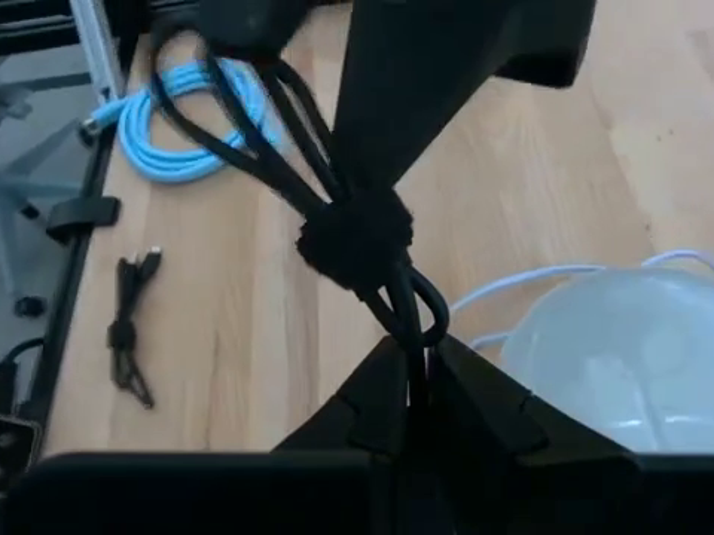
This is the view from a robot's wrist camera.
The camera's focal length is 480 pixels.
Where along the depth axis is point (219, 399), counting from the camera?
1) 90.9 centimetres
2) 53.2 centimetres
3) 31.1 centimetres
3
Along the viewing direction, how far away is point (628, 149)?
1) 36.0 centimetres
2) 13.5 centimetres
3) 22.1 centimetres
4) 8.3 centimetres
1
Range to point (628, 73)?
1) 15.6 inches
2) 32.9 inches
1
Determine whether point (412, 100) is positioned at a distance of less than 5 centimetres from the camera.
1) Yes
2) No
2
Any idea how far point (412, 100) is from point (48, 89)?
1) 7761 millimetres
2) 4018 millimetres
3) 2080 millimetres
3
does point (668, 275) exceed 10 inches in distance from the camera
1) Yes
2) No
2
